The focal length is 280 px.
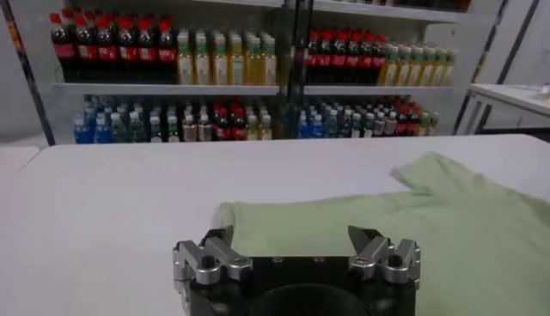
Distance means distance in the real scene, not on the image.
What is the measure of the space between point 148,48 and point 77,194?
2.877 feet

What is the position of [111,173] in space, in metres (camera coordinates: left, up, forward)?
(0.271, -0.017, 0.466)

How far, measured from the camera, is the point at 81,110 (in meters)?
1.264

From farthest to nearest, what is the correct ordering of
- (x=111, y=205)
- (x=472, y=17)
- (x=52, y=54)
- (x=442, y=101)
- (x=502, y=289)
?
(x=442, y=101) → (x=472, y=17) → (x=52, y=54) → (x=111, y=205) → (x=502, y=289)

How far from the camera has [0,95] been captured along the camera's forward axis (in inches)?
61.77

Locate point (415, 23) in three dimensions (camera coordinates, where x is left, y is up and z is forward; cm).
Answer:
(-83.8, 83.1, 168.1)

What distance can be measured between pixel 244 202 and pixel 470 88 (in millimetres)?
1475

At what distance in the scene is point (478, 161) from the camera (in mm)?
629

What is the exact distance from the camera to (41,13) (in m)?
1.008

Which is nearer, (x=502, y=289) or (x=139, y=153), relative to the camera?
(x=502, y=289)

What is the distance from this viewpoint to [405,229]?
1.344ft

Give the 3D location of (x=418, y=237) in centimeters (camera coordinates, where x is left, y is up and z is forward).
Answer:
(-20.3, -10.6, 39.8)

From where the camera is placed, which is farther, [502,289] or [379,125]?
[379,125]

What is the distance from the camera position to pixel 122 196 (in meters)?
0.418

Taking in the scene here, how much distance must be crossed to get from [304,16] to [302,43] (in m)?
0.097

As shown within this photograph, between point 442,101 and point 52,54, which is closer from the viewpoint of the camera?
point 52,54

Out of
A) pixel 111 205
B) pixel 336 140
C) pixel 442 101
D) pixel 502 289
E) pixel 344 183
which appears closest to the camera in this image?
pixel 502 289

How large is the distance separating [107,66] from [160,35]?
24.2 cm

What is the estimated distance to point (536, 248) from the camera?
0.399 meters

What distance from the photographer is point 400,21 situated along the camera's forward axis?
164.7 centimetres

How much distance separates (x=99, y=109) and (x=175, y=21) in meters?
0.546

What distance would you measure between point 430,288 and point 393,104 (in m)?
1.480

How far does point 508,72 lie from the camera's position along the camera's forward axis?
7.498ft
